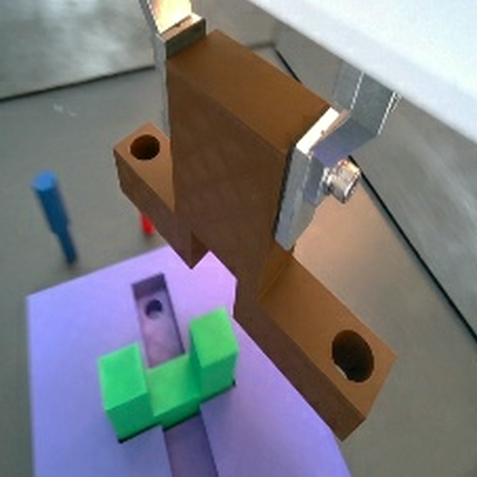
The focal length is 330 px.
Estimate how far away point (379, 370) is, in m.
0.157
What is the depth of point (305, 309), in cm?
17.2
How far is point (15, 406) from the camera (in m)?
0.322
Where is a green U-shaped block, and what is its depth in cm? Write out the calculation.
Location: (137, 398)
Edge pixels: (104, 404), (238, 349)
Apparent span = sqrt((238 - 104)^2 + (404 - 349)^2) = 145 px
Physical span: about 9.9 cm
Distance from the camera = focal length * physical span / apparent span = 330 * 9.9 / 145 = 22.5 cm
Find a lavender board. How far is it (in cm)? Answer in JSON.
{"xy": [265, 444], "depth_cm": 26.7}
